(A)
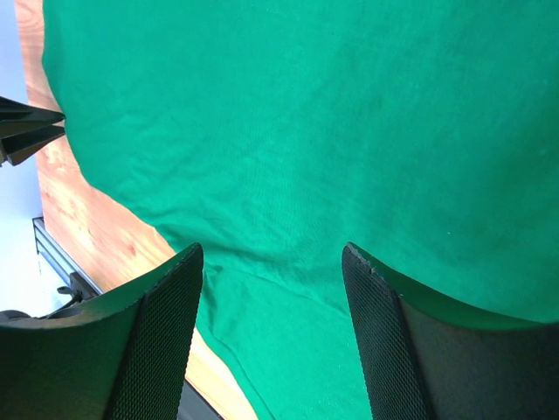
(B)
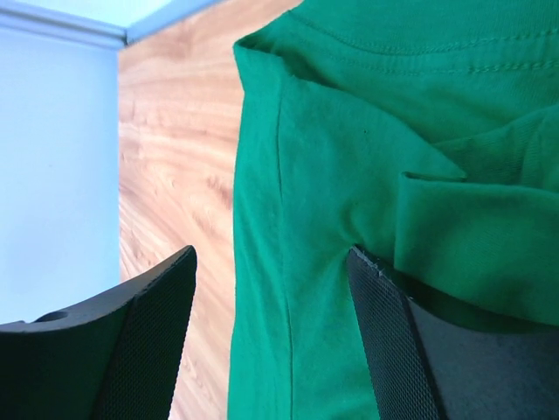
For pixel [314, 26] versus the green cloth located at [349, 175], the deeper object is pixel [314, 26].
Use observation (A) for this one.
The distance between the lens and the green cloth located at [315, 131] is two hundred four millimetres.
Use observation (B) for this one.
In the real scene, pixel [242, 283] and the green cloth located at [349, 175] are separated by one hundred fifteen millimetres, point to point.
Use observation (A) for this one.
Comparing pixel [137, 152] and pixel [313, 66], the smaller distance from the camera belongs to pixel [313, 66].
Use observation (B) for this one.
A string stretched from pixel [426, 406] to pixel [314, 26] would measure one hundred fifty-three millimetres.
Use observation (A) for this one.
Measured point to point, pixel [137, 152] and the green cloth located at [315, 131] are two hundred twenty-three millimetres apart.
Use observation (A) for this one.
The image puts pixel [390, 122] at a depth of one hundred seventy-three millimetres.
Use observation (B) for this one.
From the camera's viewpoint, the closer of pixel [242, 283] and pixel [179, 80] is pixel [242, 283].
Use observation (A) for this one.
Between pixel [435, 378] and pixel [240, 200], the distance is two hundred six millimetres.
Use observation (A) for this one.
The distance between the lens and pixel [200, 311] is three hundred seventeen millimetres.
